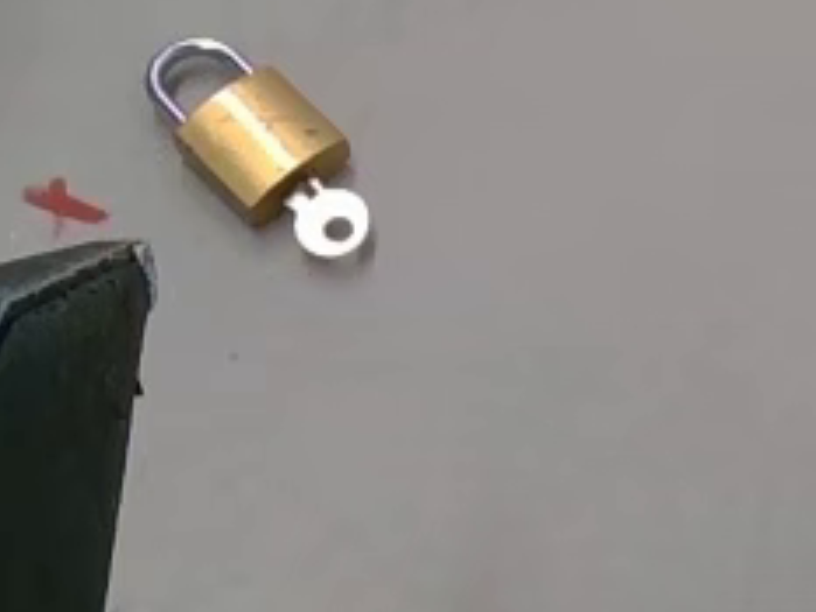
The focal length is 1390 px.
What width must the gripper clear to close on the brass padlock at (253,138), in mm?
22 millimeters
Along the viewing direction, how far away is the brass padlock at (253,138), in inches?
10 inches
